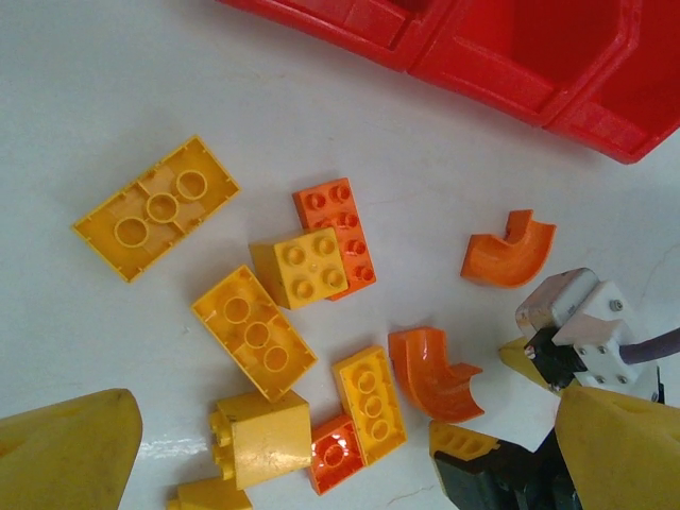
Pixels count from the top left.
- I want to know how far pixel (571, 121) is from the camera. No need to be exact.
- 29 cm.
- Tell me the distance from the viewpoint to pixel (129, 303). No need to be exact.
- 19 cm.
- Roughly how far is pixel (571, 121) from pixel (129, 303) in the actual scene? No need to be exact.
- Close to 30 cm.
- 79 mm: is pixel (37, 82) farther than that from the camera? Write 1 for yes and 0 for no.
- 1
